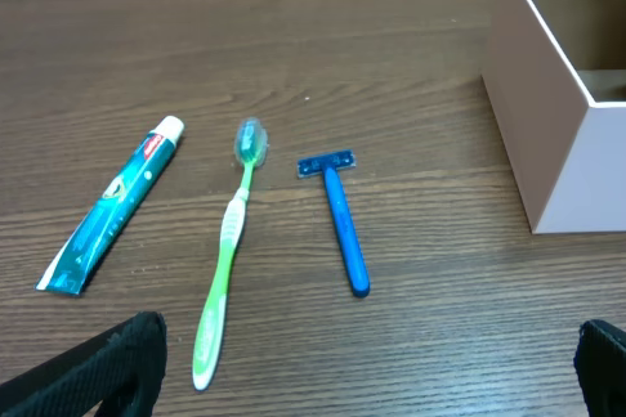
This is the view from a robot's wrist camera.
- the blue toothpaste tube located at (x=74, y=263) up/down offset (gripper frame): 7.7 cm down
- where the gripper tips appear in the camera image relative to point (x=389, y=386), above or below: above
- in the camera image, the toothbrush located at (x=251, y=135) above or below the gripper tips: above
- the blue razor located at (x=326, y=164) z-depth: 30.6 cm
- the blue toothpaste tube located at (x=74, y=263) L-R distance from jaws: 18.1 cm to the left
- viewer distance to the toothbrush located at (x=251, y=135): 30.6 cm
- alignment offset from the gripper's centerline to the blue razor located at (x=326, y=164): 3.7 cm to the left, 4.7 cm down
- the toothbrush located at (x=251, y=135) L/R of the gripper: left
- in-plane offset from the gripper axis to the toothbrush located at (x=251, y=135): 9.2 cm to the left, 2.8 cm down
